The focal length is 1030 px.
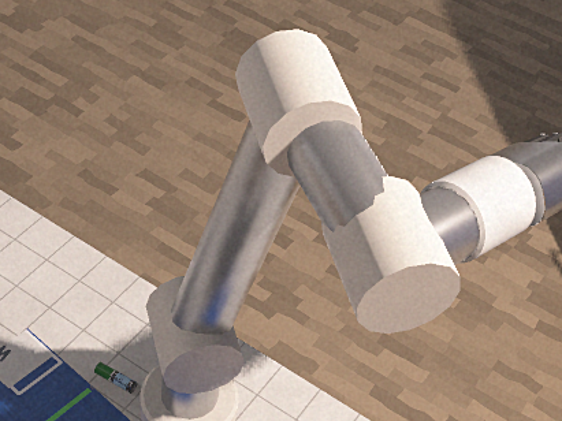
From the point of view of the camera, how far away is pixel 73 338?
119.7 cm

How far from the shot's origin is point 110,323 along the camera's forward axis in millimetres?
1217

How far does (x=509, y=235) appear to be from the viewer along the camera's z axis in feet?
2.775

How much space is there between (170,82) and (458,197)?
82.72 inches

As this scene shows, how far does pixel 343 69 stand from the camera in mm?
2959

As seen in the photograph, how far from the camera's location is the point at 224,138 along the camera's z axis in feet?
8.888

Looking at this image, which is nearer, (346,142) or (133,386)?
(346,142)

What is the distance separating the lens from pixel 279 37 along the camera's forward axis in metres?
0.835

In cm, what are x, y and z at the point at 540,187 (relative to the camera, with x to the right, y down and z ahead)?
(21.1, -1.8, 84.6)

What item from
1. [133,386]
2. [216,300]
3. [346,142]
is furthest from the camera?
[133,386]

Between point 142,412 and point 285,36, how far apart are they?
473 mm

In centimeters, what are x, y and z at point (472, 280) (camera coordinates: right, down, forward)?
(45.5, 16.7, 246.4)

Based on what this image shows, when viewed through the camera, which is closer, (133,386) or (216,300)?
(216,300)

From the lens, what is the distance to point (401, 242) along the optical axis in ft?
2.464

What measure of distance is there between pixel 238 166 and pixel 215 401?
1.118ft

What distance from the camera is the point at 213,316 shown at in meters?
0.976

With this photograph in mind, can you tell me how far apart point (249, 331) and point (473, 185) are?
1514mm

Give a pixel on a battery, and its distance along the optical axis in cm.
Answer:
(115, 377), 115.1 cm
